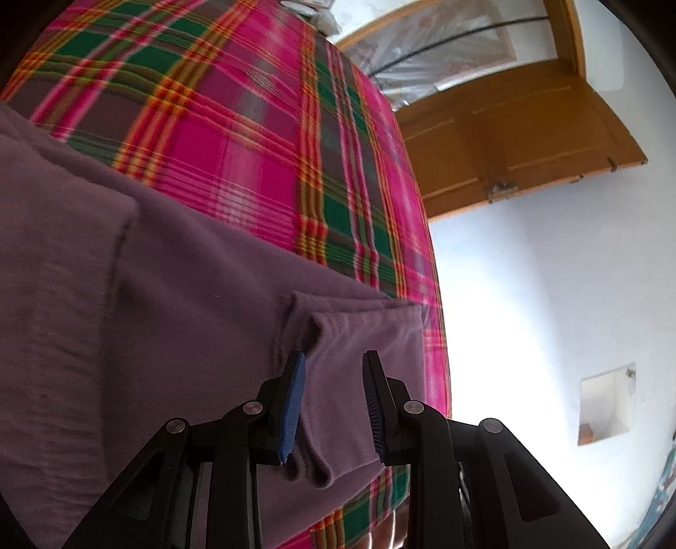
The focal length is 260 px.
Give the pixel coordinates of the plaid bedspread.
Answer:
[253,148]

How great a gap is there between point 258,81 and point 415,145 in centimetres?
161.6

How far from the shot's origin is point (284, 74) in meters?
0.195

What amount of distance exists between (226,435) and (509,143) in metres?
1.704

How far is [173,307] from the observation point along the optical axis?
0.305ft

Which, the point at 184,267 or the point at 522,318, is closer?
the point at 184,267

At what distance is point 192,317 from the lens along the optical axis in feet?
0.327

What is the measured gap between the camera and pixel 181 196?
0.372ft

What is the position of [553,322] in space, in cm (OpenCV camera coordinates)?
(118.9, 17.8, 104.2)

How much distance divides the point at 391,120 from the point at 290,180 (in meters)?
0.356

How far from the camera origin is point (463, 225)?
1465 millimetres

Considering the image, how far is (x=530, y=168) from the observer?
999mm

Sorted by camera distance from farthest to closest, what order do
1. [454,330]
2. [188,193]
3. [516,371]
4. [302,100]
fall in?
[454,330] > [516,371] > [302,100] > [188,193]

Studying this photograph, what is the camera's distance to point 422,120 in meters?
1.457

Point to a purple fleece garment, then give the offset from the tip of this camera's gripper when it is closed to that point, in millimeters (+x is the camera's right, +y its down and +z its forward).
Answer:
[168, 295], offset (-69, -32, -38)

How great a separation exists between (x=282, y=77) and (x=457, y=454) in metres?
0.306

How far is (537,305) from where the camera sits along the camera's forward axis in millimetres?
1120

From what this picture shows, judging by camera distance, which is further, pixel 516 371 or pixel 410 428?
pixel 516 371

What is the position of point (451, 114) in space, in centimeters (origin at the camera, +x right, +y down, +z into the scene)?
(77.6, -118.1, 132.6)
